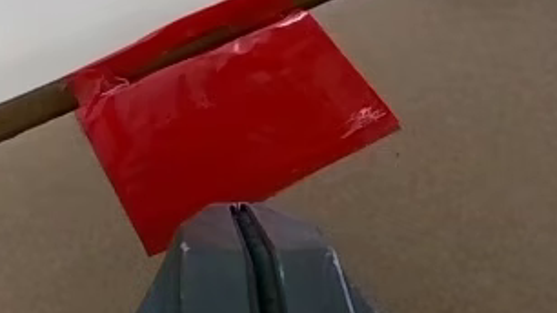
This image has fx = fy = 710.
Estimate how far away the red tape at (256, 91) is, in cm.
12.5
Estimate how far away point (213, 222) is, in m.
0.081
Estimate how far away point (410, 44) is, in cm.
12.4
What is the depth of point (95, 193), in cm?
11.4
